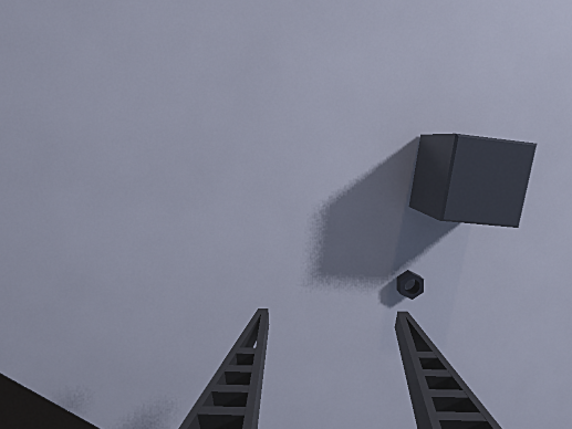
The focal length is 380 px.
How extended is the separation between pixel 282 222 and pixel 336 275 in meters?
0.042

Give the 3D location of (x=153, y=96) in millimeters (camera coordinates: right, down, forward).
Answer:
(-62, -55, 182)

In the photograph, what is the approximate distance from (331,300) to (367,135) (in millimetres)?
89

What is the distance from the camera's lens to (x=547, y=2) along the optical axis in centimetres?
18.5

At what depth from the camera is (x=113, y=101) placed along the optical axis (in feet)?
0.594

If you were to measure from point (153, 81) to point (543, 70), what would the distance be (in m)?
0.194

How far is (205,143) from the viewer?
0.187 metres

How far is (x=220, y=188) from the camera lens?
0.192 metres

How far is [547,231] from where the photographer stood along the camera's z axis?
20.9 centimetres

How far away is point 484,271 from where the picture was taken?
21.1 cm

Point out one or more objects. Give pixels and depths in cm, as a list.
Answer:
- cube (471, 178): 16.1 cm
- nut (416, 286): 20.6 cm

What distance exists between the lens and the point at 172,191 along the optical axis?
191mm

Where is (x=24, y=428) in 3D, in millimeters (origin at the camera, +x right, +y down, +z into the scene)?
(-325, 267, 491)

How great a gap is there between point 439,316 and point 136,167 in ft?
0.591

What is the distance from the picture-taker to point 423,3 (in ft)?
0.596
